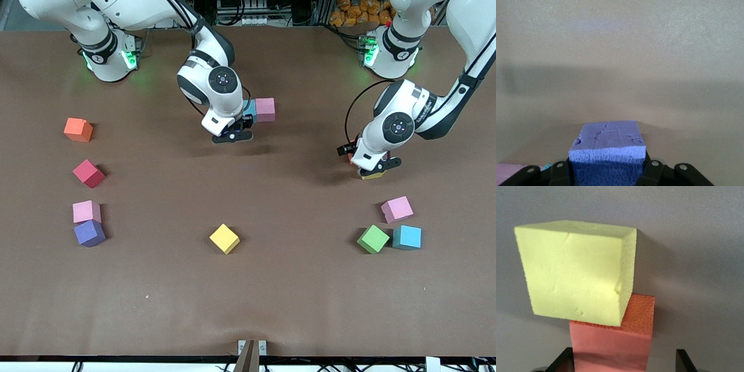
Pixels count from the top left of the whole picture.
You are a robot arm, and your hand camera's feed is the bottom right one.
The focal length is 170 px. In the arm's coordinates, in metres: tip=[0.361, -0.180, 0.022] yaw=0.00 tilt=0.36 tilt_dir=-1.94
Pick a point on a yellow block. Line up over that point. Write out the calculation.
Yellow block: pixel (578, 269)
Going straight down, the gripper lands at: (625, 357)
Offset right in the image ≈ -0.019 m
Offset up in the image ≈ 0.096 m
Image right, in the arm's axes = (cos(yaw), sin(yaw)) = (cos(0.00), sin(0.00)) = (1.000, 0.000)
Image up, in the arm's axes = (-sin(yaw), cos(yaw)) = (0.000, 1.000)
Move = offset right × image right + offset up × image up = -0.019 × (1.000, 0.000) + 0.096 × (0.000, 1.000) = (-0.019, 0.096) m
Target = tip + move = (0.361, -0.180) + (-0.019, 0.096) = (0.342, -0.084) m
Length of the move = √((-0.019)² + 0.096²) = 0.098 m
Lined up before the move (within 0.02 m)? 0.098 ≥ 0.02, so no
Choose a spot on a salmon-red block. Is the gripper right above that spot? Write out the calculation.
Salmon-red block: pixel (612, 355)
Going straight down, the gripper lands at: (625, 357)
Offset right in the image ≈ -0.004 m
Offset up in the image ≈ 0.030 m
Image right, in the arm's axes = (cos(yaw), sin(yaw)) = (cos(0.00), sin(0.00)) = (1.000, 0.000)
Image up, in the arm's axes = (-sin(yaw), cos(yaw)) = (0.000, 1.000)
Move = offset right × image right + offset up × image up = -0.004 × (1.000, 0.000) + 0.030 × (0.000, 1.000) = (-0.004, 0.030) m
Target = tip + move = (0.361, -0.180) + (-0.004, 0.030) = (0.357, -0.150) m
Length of the move = √((-0.004)² + 0.030²) = 0.030 m
Lined up (within 0.02 m)? 0.030 ≥ 0.02, so no
